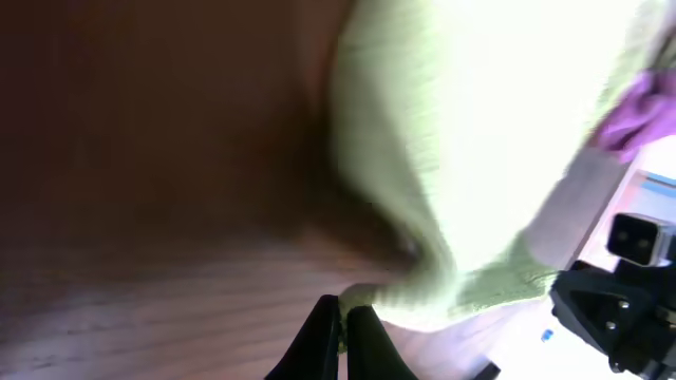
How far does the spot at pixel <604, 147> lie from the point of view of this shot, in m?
0.45 m

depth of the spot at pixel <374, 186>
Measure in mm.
126 mm

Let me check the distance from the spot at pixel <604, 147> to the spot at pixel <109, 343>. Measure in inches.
22 in

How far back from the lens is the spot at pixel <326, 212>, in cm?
11 cm

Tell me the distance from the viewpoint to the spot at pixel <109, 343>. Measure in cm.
8 cm

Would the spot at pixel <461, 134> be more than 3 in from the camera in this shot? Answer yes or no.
Yes

